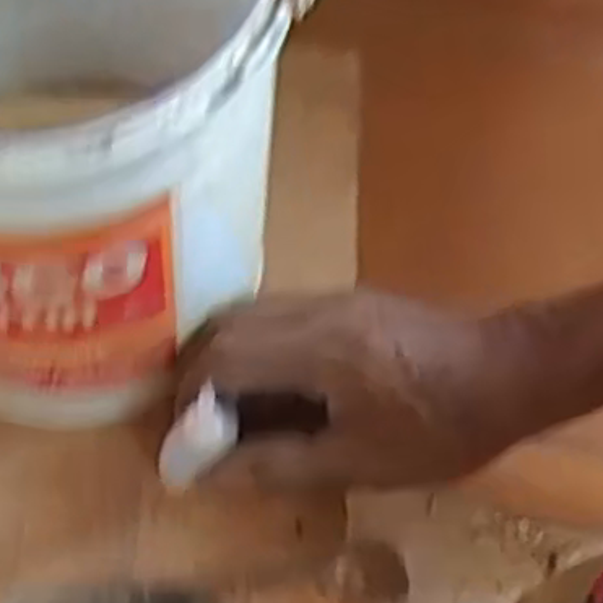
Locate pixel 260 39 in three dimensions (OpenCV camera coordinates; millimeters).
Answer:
(-13, -78, 305)

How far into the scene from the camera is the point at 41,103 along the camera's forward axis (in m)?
0.474

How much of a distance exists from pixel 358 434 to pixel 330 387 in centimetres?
2.2

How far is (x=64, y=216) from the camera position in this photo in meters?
0.306

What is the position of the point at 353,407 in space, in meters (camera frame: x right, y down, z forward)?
(0.019, 0.041, 0.392)

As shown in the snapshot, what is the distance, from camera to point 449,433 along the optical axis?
0.400 meters

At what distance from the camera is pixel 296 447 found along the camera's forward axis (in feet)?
1.312

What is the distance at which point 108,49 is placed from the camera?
45.4 centimetres

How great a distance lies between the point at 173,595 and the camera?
0.401m

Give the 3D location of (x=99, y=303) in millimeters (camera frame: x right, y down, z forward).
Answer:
(-71, 1, 352)

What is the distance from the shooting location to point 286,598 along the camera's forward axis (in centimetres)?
39.3

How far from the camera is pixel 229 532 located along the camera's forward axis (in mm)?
422

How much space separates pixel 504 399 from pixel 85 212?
192 mm

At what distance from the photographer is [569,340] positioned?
1.385 feet
